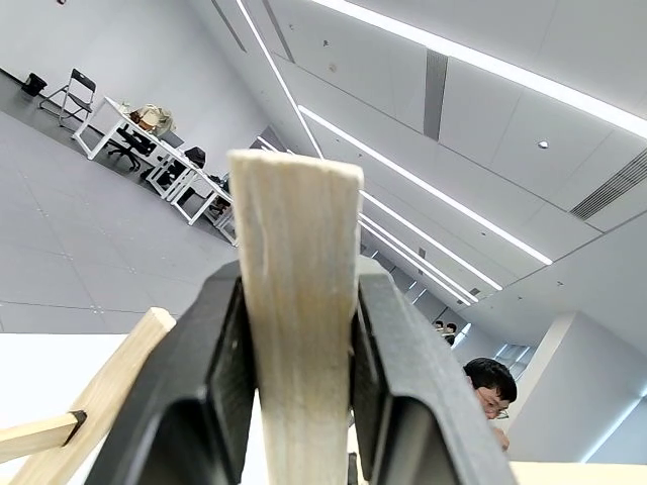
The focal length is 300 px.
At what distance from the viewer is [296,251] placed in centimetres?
6.5

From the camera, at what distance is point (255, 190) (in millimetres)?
62

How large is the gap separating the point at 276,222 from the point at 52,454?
27.3 centimetres

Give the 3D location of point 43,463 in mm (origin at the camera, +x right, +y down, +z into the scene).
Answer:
(-193, 149, 211)

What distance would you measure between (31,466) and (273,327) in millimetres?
286

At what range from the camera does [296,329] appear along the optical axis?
0.227 ft

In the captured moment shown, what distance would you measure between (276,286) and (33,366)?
1.620 feet

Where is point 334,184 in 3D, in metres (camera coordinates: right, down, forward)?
(0.003, -0.014, 0.062)

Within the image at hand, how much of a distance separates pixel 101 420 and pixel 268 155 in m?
0.237

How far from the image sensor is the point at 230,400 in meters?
0.061

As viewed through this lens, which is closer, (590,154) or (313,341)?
(313,341)

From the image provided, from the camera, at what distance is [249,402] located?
0.074 metres

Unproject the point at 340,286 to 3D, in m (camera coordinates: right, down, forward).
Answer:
(0.005, 0.007, 0.067)

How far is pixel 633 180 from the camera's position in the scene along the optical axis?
5.897 ft

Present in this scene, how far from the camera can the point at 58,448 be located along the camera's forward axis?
0.683ft

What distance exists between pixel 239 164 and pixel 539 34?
217.0 cm

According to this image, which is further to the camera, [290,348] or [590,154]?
[590,154]

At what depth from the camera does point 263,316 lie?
0.226 ft

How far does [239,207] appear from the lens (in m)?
0.064

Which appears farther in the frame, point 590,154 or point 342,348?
point 590,154
